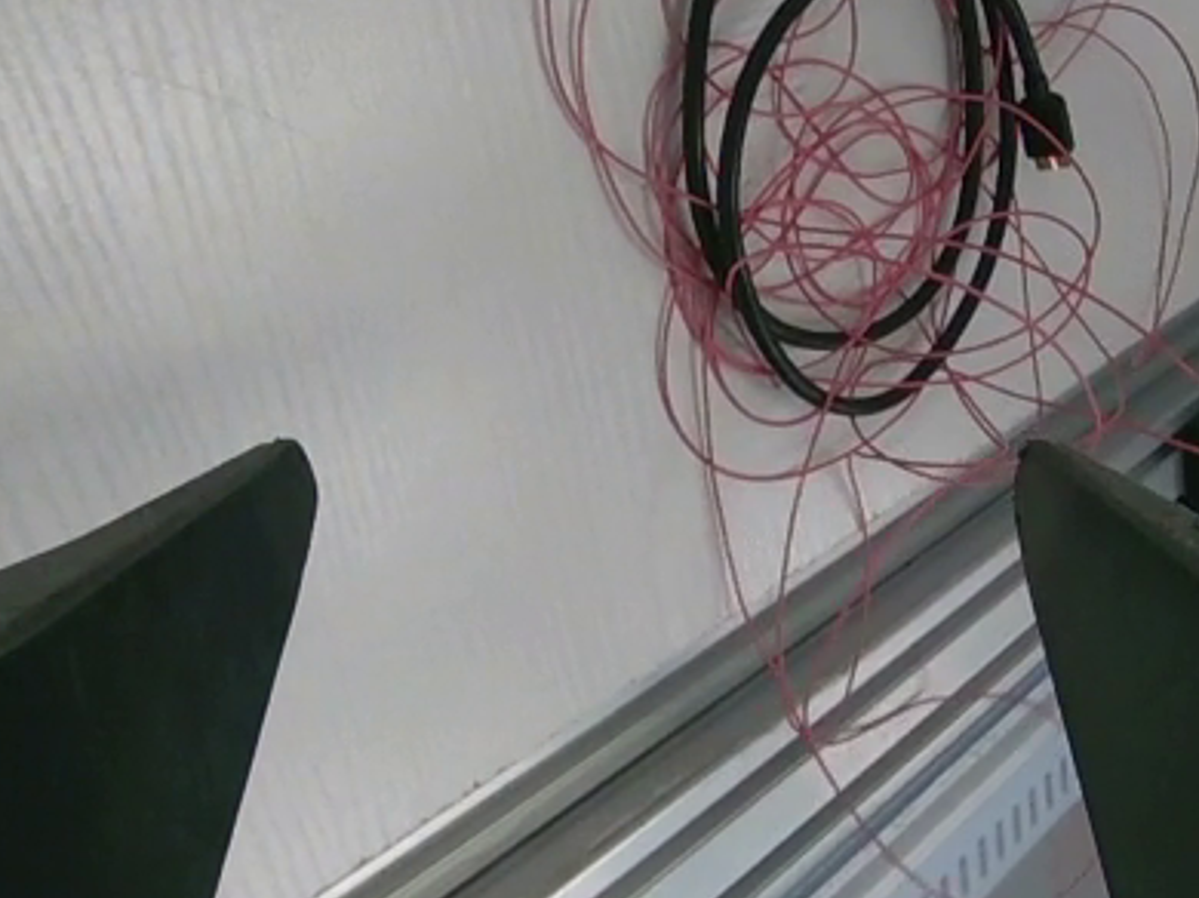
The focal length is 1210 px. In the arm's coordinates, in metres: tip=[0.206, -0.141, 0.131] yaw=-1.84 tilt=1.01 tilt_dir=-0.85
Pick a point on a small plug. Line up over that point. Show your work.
Small plug: pixel (1043, 112)
Going straight down, the gripper lands at: (261, 367)
Offset right in the picture ≈ 0.256 m
Offset up in the picture ≈ 0.063 m
Picture right, in the arm's axes = (cos(yaw), sin(yaw)) = (cos(-1.84), sin(-1.84)) = (-0.266, -0.964)
Picture up, in the arm's axes = (-sin(yaw), cos(yaw)) = (0.964, -0.266)
Move = offset right × picture right + offset up × picture up = 0.256 × (-0.266, -0.964) + 0.063 × (0.964, -0.266) = (-0.007, -0.264) m
Target = tip + move = (0.206, -0.141) + (-0.007, -0.264) = (0.199, -0.405) m
Length of the move = √((-0.007)² + (-0.264)²) = 0.264 m
Lined up to begin with (within 0.02 m)? 0.264 ≥ 0.02, so no
